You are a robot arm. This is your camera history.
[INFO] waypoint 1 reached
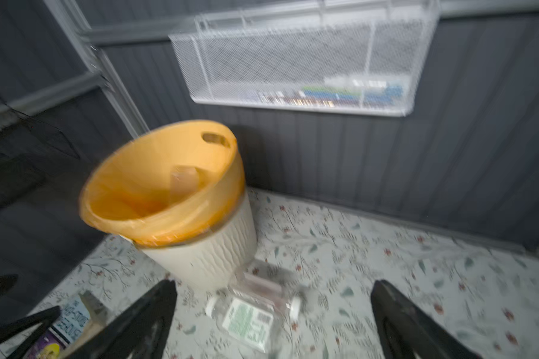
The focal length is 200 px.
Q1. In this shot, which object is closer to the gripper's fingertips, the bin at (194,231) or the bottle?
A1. The bin

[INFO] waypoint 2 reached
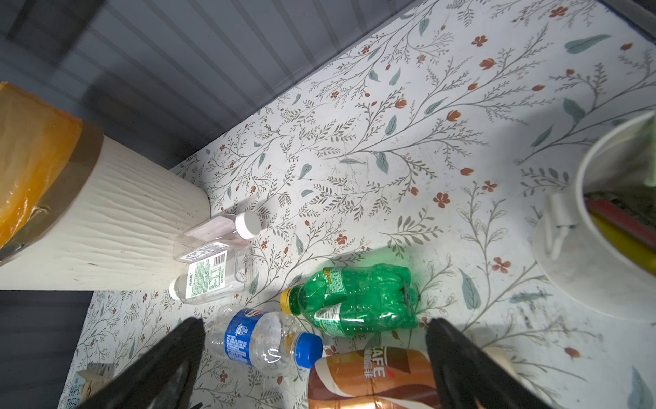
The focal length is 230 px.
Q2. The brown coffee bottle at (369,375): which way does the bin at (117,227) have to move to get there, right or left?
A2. Right

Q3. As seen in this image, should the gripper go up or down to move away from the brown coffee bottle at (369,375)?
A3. Up

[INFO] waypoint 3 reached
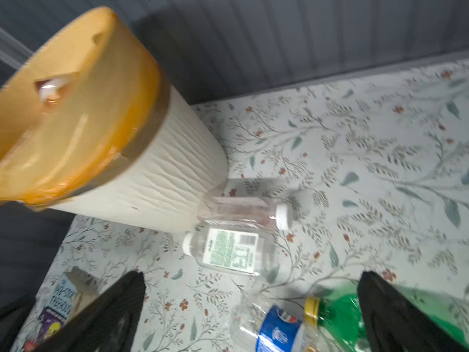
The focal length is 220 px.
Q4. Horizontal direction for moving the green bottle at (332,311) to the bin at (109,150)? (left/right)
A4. Left

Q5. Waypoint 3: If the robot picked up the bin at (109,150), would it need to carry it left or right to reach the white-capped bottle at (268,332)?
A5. Right

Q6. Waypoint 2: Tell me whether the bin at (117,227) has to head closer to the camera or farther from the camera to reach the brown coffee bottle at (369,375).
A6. Closer

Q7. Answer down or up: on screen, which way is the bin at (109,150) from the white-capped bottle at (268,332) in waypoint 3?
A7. Up

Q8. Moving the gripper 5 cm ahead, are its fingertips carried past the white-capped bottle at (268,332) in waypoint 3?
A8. No

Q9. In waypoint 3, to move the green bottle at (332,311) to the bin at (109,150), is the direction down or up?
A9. Up

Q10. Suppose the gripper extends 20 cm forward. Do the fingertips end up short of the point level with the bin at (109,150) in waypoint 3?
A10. No

